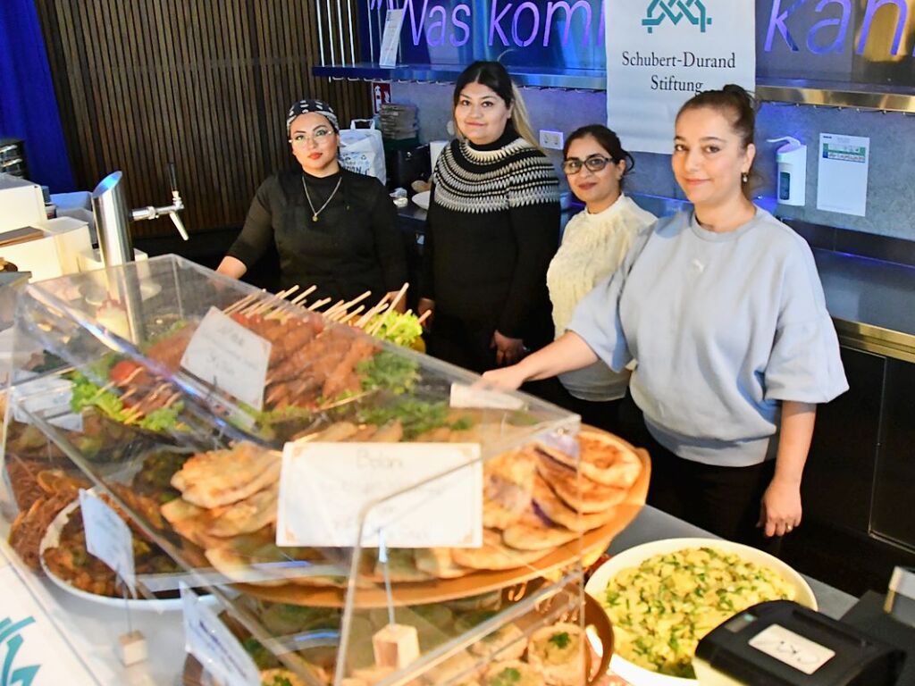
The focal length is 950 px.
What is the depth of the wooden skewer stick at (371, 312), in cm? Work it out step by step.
Opposite edges: (356, 326), (388, 303)
Actual span ~ 8.8 cm
Apparent span = sqrt((388 - 356)**2 + (326 - 303)**2) = 39 px
Distance from the camera = focal length * actual span / apparent span = 950 * 8.8 / 39 = 214.4 cm
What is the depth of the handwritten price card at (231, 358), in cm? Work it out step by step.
Opposite edges: (190, 339), (266, 384)
Actual span ~ 15.6 cm
Apparent span = sqrt((266 - 190)**2 + (384 - 339)**2) = 88 px
Distance from the camera = focal length * actual span / apparent span = 950 * 15.6 / 88 = 168.4 cm
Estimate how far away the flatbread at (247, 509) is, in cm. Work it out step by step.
Opposite edges: (209, 530), (277, 503)
Actual span ~ 10.8 cm
Apparent span = sqrt((277 - 209)**2 + (530 - 503)**2) = 73 px
Distance from the camera = focal length * actual span / apparent span = 950 * 10.8 / 73 = 140.5 cm
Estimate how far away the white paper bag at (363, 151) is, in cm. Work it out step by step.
Opposite edges: (368, 118), (368, 176)
Actual span ~ 33.3 cm
Apparent span = 176 - 118 = 58 px
Distance from the camera = focal length * actual span / apparent span = 950 * 33.3 / 58 = 545.4 cm
